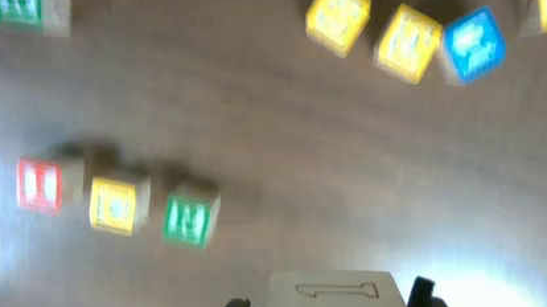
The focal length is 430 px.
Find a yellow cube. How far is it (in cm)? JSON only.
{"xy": [408, 45], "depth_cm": 26.8}
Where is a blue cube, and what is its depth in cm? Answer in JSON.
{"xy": [472, 50], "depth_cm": 26.7}
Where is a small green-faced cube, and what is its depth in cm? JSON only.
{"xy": [32, 3], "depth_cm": 26.6}
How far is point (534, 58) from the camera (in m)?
0.297
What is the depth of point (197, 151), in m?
0.316
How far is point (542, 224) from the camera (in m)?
0.322
